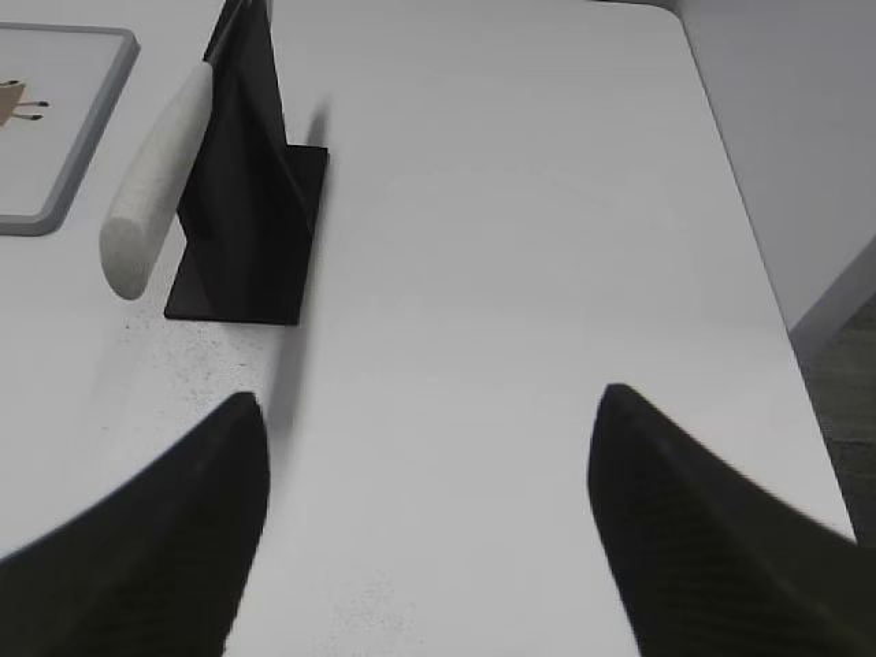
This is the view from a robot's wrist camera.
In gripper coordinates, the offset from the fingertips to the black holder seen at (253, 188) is 9.9 cm to the left, 2.7 cm down and 28.6 cm forward.
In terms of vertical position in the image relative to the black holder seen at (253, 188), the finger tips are further down.
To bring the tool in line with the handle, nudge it left.
